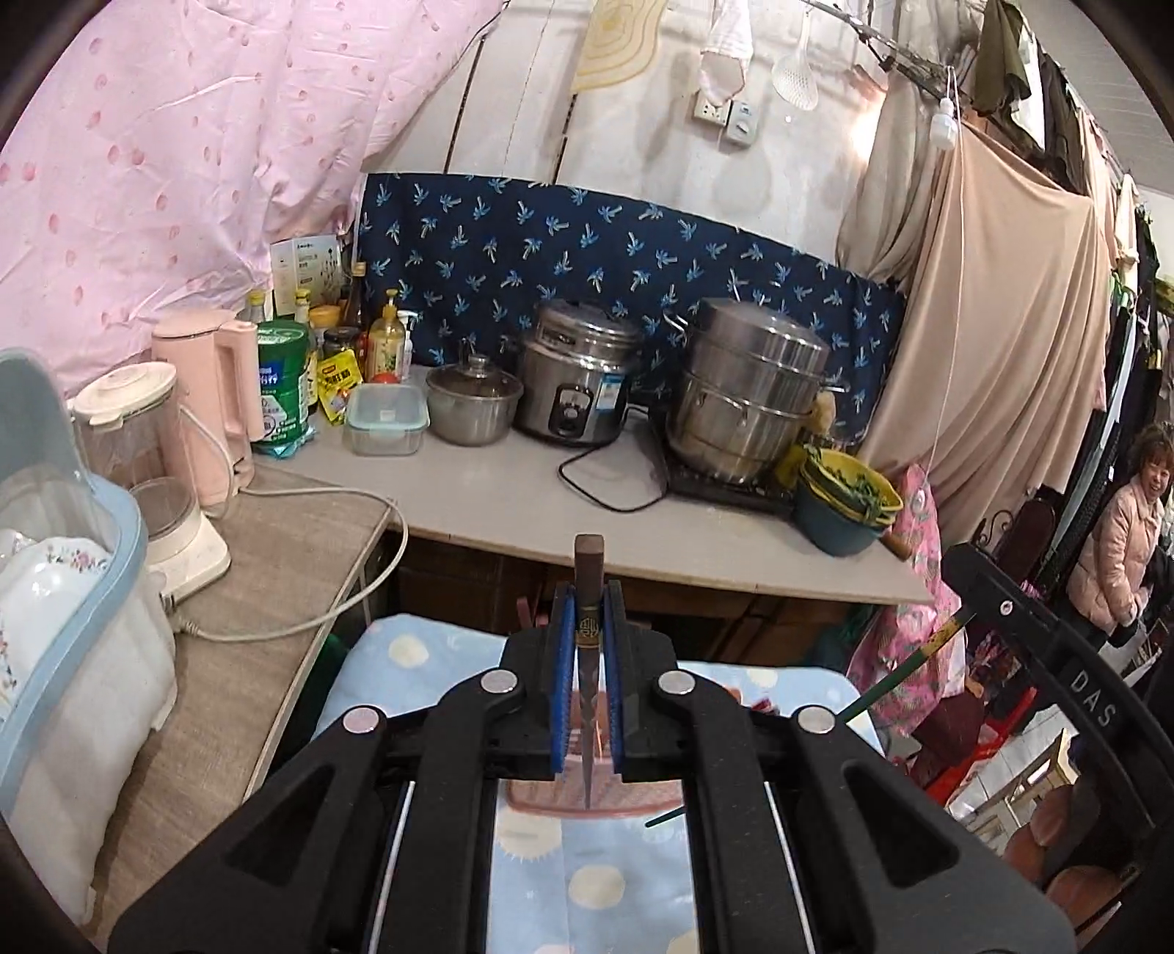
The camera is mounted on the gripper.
[request] Where along the depth axis is the plastic box seen at [385, 415], counting from the camera (inches)? Digits only.
[reply] 28.0
[request] Is the green can seen at [283, 343] nearer to the camera than the small pot seen at [475, 398], or the other way round?
[reply] green can
[request] For a 10 inches opening, is the small pot seen at [475, 398] narrow enough? Reply YES or NO.
[reply] YES
